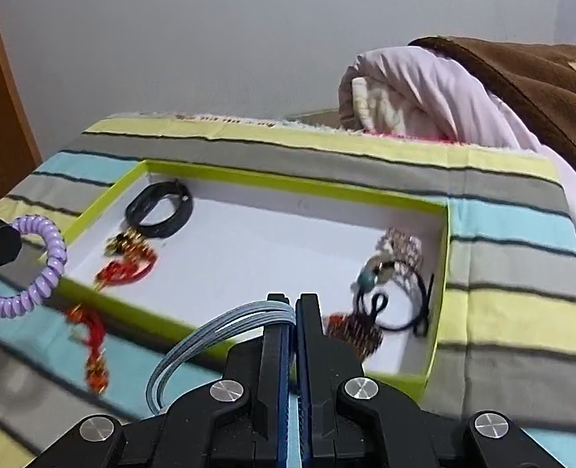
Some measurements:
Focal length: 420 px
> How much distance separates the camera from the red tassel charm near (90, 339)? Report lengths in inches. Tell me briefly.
About 10.3 inches from the camera.
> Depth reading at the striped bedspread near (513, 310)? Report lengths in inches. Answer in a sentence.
I'd estimate 9.8 inches.
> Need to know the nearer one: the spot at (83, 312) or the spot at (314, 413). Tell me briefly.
The spot at (314, 413).
